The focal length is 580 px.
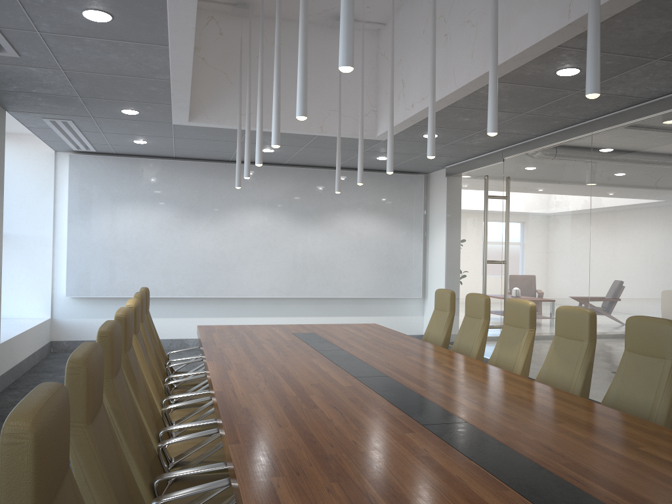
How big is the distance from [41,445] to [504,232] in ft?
27.4

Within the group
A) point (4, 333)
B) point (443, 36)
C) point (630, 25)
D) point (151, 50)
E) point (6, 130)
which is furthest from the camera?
point (6, 130)

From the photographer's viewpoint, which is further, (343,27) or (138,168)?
(138,168)

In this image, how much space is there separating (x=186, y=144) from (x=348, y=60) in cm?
706

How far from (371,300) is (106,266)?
4.99 metres

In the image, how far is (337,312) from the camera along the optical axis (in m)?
11.5

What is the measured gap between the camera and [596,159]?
23.1 feet

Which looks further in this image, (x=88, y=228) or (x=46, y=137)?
(x=88, y=228)

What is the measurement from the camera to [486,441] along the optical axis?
2.81 meters

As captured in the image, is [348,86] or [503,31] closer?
[503,31]

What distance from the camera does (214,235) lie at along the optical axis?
34.9 ft

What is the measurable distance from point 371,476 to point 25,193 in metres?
9.59

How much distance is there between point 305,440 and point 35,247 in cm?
887

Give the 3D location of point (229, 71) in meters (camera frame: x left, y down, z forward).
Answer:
(1.42, -2.40, 7.76)

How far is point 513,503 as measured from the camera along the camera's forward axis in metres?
2.10

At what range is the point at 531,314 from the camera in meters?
5.30

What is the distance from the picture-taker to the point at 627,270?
21.4 feet

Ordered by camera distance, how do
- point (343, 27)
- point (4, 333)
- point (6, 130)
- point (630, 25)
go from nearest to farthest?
point (343, 27)
point (630, 25)
point (4, 333)
point (6, 130)

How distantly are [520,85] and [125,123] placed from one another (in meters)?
5.11

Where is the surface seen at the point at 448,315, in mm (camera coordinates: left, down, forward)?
(-1324, 753, 6845)

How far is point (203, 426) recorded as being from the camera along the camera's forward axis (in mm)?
4468

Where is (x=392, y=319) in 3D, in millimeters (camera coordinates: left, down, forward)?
(-1148, 1374, 11771)

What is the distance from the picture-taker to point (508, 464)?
2.50m
